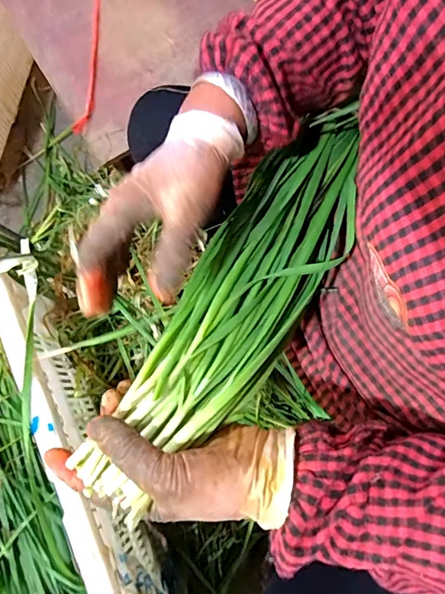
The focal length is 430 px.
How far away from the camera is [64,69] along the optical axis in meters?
0.653

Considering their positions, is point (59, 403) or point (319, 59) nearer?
point (319, 59)

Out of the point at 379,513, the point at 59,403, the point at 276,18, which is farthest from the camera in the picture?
the point at 59,403

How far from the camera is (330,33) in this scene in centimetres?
31.3

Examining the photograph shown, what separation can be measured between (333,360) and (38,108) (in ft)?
3.301

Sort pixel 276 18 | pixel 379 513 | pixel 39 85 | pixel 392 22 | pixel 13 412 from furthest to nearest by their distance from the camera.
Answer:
pixel 39 85 → pixel 13 412 → pixel 276 18 → pixel 379 513 → pixel 392 22

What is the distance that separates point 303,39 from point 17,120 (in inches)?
36.08

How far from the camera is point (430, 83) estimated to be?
0.217 m

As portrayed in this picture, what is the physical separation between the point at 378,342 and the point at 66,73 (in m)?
0.610

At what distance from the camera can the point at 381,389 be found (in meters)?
0.366

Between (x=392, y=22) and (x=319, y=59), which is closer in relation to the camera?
(x=392, y=22)

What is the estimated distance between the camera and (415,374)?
1.102ft

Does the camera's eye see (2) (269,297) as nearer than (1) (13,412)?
Yes

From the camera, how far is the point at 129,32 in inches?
25.04

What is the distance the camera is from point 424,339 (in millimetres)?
253

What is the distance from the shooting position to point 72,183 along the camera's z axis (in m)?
0.941

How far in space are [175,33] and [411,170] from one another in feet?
1.763

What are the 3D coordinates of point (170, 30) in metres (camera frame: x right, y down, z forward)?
(-0.077, -0.401, 0.624)

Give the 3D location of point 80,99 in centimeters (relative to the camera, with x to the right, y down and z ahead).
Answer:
(-21.1, -29.5, 63.3)

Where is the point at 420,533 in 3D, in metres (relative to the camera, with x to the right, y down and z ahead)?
(0.123, 0.145, 0.265)

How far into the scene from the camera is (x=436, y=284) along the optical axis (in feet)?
0.767

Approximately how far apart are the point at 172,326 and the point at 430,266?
186 mm

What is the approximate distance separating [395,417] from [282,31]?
327 millimetres
